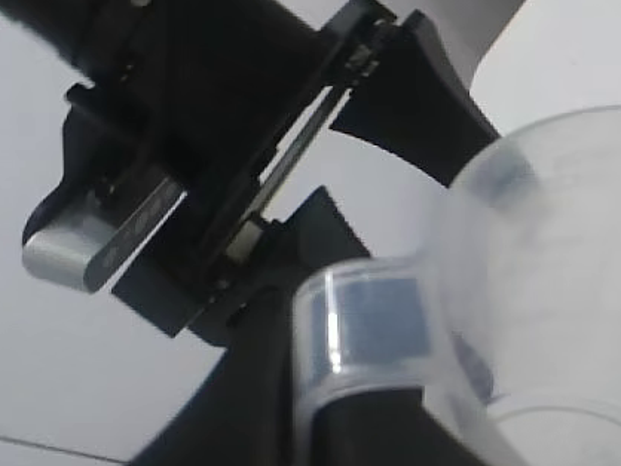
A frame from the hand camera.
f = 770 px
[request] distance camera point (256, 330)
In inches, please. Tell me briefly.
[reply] Point (256, 330) is at a depth of 4.1 inches.
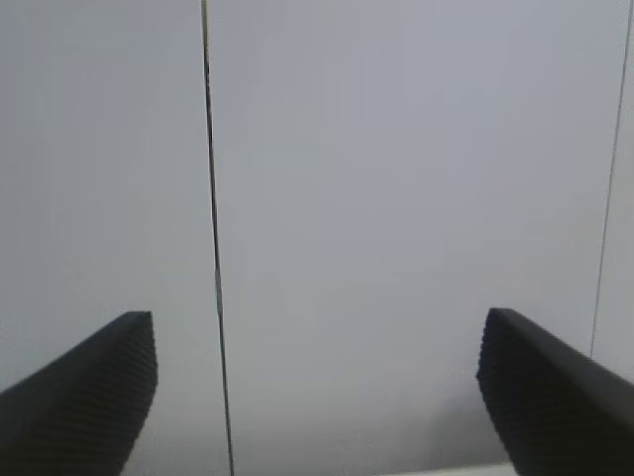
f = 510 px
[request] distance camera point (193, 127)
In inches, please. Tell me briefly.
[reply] Point (193, 127) is at a depth of 18.1 inches.
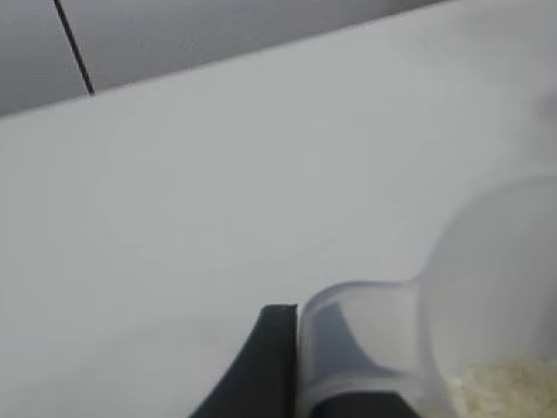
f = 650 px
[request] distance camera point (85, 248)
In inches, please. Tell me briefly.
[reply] Point (85, 248) is at a depth of 11.6 inches.
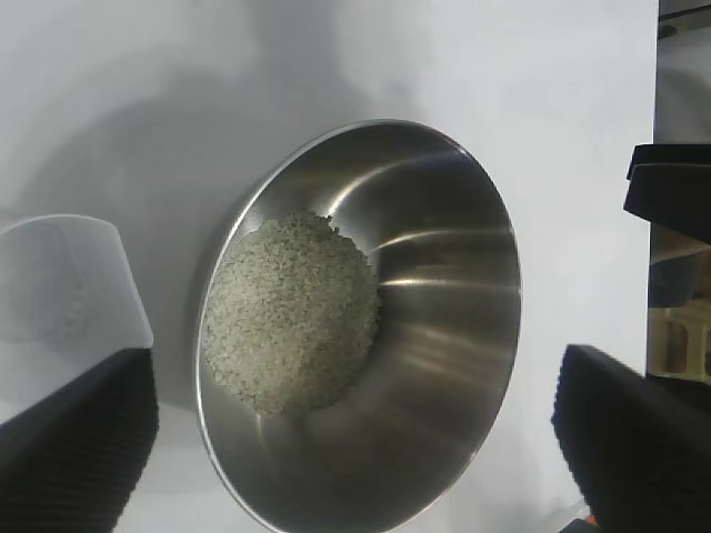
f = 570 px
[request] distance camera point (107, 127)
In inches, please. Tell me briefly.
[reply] Point (107, 127) is at a depth of 11.7 inches.
